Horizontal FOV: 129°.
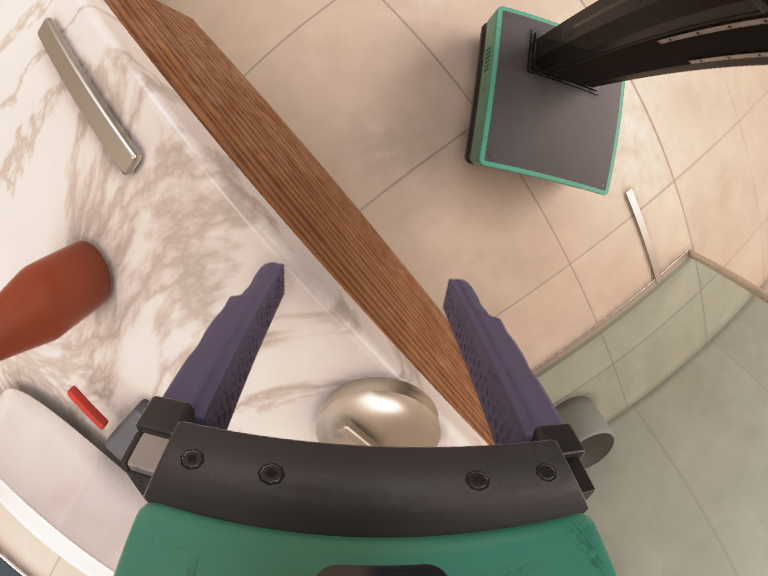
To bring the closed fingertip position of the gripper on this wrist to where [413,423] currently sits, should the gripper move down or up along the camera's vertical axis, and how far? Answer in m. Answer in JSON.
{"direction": "down", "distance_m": 0.089}

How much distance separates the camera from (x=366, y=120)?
95.0 cm

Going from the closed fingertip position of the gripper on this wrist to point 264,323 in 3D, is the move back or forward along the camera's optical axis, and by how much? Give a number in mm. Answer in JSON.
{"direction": "back", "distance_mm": 38}

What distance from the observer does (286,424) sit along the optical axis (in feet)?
0.79

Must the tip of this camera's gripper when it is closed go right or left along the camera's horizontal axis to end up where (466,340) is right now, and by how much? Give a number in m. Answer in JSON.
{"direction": "right", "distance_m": 0.042}

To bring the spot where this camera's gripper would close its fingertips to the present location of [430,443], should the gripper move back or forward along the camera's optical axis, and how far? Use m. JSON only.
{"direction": "forward", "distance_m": 0.051}

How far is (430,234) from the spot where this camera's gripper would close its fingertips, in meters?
0.95

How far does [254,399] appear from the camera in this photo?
23.1 cm

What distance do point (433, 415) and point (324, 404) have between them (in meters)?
0.07

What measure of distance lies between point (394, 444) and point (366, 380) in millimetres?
50

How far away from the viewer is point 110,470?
0.833ft

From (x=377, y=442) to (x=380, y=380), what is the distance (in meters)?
0.04

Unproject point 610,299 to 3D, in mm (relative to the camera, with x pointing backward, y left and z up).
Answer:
(-1165, -914, -46)

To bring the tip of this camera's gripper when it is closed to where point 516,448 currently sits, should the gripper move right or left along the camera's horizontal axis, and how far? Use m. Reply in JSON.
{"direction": "right", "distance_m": 0.036}

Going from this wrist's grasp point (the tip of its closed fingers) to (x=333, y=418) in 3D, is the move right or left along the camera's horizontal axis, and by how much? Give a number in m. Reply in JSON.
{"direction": "left", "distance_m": 0.024}

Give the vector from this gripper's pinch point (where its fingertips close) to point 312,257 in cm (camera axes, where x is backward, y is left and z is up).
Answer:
(-4.4, 3.6, 1.8)

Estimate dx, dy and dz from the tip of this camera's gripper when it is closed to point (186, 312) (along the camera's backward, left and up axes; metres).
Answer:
(-0.036, 0.125, -0.018)

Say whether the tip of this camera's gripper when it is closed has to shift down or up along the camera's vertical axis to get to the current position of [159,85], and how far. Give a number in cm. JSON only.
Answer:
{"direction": "up", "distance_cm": 12.7}

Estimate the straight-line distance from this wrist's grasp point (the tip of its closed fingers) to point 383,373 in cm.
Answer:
7.5

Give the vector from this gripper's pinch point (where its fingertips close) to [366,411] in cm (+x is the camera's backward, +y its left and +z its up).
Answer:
(-3.8, 0.2, -7.9)
